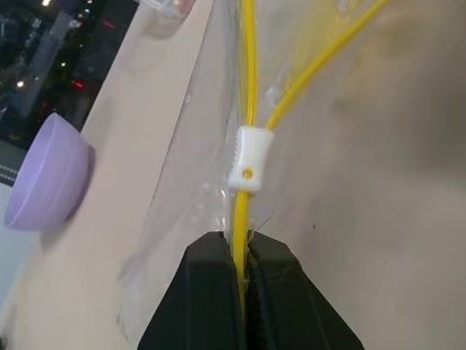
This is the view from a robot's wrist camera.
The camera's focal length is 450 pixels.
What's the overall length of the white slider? 1.2 cm
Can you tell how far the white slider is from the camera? 8.3 cm
